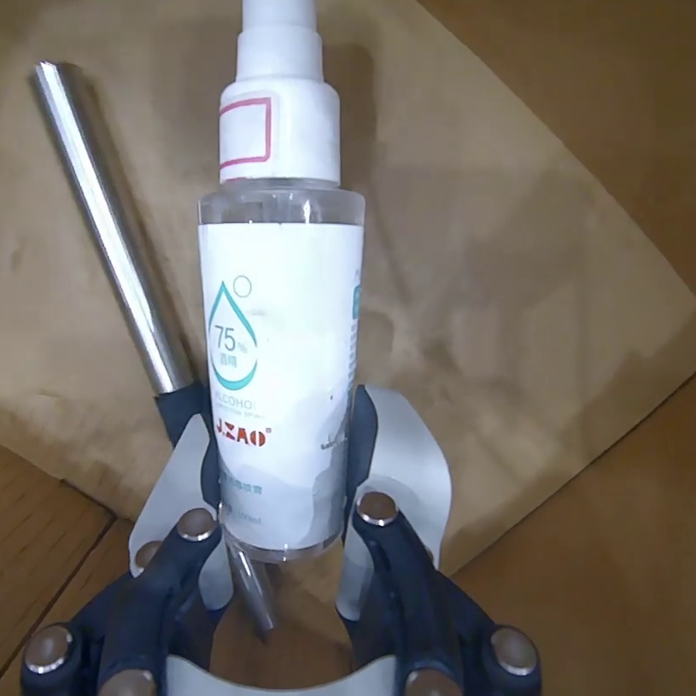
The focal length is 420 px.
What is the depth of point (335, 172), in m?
0.08
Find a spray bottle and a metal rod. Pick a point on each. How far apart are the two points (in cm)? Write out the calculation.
Spray bottle: at (277, 289), depth ≈ 8.4 cm
Metal rod: at (108, 230), depth ≈ 13.3 cm
Gap across the image ≈ 6.8 cm
Depth gap = 13.3 - 8.4 = 4.9 cm
Total distance = √(gap across the image² + depth gap²) = √(6.8² + 4.9²) = 8.4 cm
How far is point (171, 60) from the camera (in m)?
0.12
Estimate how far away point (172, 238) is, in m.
0.15
